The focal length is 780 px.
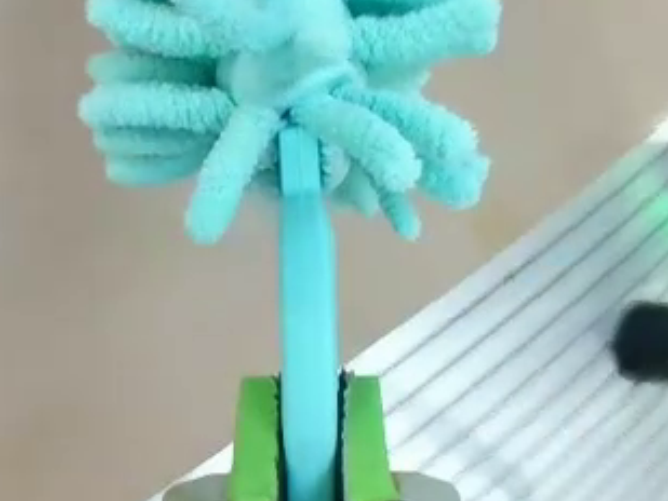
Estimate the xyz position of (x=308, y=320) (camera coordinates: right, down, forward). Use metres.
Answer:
(-0.004, 0.012, 0.135)

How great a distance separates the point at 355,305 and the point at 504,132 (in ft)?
0.508

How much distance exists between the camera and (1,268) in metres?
0.385

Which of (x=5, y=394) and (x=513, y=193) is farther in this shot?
(x=513, y=193)

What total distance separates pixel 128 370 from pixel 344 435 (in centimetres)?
30.6

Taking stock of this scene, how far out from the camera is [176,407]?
423mm

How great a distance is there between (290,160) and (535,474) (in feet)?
2.072

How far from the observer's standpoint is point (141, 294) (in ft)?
1.363

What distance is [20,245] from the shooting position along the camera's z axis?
38.9 cm

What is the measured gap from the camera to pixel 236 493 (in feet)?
0.379

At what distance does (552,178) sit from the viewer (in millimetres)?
523

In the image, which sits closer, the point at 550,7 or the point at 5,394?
the point at 5,394

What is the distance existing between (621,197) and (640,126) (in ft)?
0.633

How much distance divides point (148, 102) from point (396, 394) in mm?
527

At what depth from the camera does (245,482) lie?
11.8 centimetres

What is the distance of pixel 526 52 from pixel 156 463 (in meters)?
0.356

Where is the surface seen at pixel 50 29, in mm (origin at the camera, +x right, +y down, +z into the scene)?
(-152, -120, 393)

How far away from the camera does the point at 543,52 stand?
1.711 feet

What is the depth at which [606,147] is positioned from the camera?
54.4 cm

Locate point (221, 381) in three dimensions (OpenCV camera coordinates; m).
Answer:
(-0.062, 0.074, 0.434)
